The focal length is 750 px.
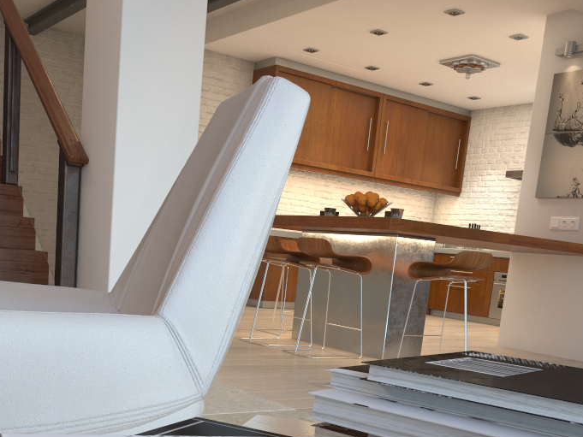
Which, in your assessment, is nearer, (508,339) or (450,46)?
(508,339)

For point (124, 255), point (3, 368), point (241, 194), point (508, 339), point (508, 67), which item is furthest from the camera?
point (508, 67)

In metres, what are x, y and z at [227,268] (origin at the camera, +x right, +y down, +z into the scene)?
(-0.12, 0.09, 1.43)

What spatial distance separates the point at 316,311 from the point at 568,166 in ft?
8.23

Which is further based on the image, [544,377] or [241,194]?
[241,194]

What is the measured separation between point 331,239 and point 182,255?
4.19 m

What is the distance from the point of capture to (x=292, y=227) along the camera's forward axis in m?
5.72

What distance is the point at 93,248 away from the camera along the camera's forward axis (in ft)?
12.6

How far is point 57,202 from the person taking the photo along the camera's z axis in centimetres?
402

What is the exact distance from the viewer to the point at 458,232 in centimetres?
494

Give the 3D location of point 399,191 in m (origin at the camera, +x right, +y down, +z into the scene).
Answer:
(1.50, -0.35, 10.87)

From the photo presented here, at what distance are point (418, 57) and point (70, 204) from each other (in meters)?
5.48

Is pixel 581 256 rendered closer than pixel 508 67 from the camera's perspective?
Yes

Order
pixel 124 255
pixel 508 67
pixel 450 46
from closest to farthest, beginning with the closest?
pixel 124 255 → pixel 450 46 → pixel 508 67

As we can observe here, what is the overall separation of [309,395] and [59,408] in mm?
2394

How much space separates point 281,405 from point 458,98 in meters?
7.89

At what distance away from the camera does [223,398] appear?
10.4ft

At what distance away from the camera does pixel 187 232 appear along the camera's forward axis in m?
1.49

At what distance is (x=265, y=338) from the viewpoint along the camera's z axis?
222 inches

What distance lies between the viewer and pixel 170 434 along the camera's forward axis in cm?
35

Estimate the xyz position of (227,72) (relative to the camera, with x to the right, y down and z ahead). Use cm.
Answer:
(-75, -162, 914)

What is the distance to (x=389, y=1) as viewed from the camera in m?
6.94

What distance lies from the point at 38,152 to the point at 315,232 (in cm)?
217
